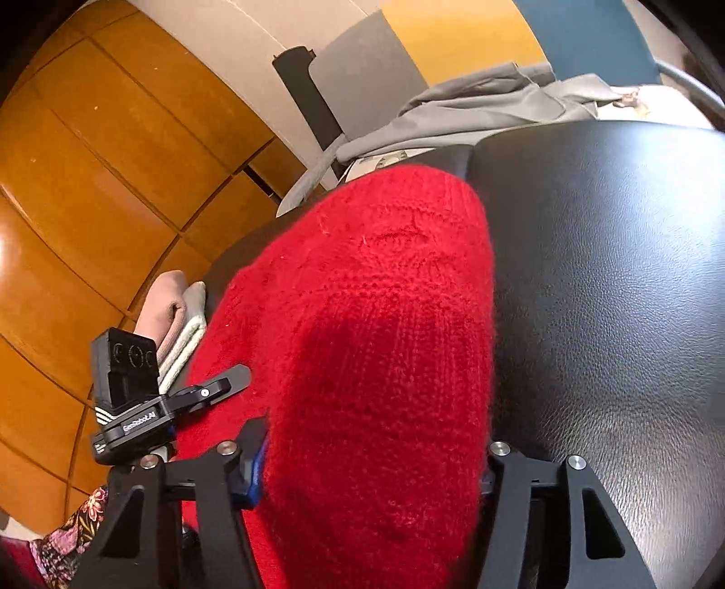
Operator: Guess how far the grey garment at x=476, y=113 is from the lens.
A) 211 millimeters B) 44 millimeters C) 97 millimeters D) 461 millimeters
Robot: D
Operator: what is distance of the spot at pixel x=204, y=214 to the camera
A) 8627 millimeters B) 980 millimeters C) 4178 millimeters D) 2023 millimeters
Robot: B
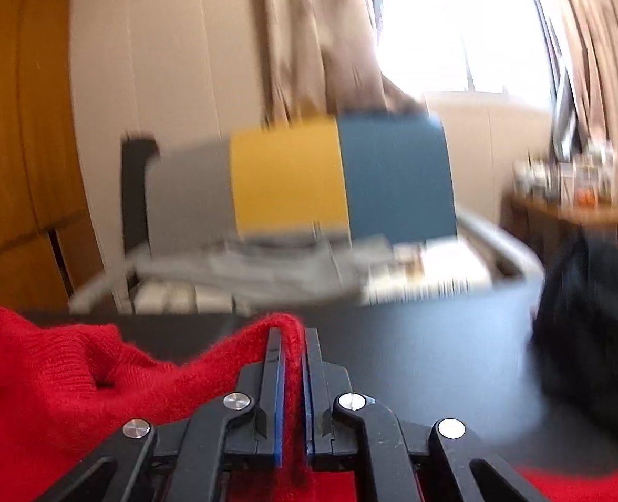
Operator: Guess how far the spot at pixel x=261, y=385 is from the lens.
A) 11 millimeters B) 84 millimeters C) 42 millimeters D) 21 millimeters
Robot: B
Operator: what is distance of the black table at x=422, y=345 to the camera
A) 416 millimeters B) 1381 millimeters C) 758 millimeters D) 2515 millimeters
Robot: A
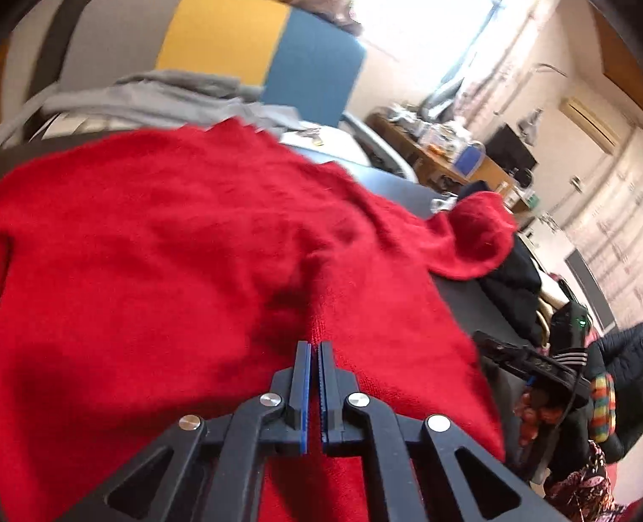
Operator: Guess how far the grey garment at x=150, y=98 is from the lens.
A) 248 millimeters B) 473 millimeters
Robot: B
Operator: what is distance of the cluttered wooden desk at x=446, y=153 to the camera
A) 1364 millimeters B) 2504 millimeters
Robot: A
